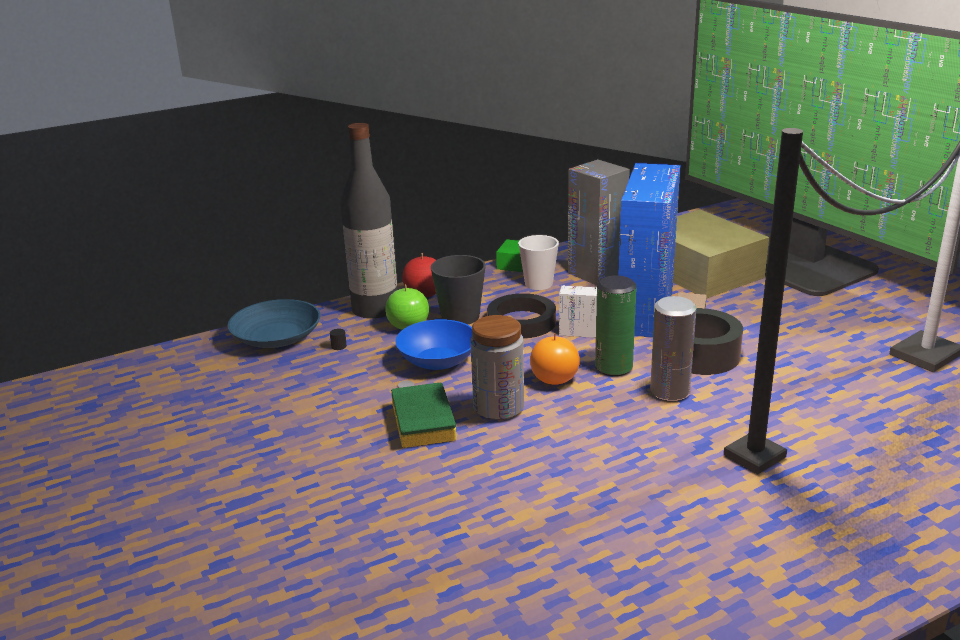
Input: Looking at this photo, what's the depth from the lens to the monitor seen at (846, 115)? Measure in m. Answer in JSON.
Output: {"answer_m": 1.49}
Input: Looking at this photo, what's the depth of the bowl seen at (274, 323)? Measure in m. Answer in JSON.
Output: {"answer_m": 1.52}
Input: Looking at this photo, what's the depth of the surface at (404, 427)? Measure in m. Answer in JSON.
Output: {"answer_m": 1.21}
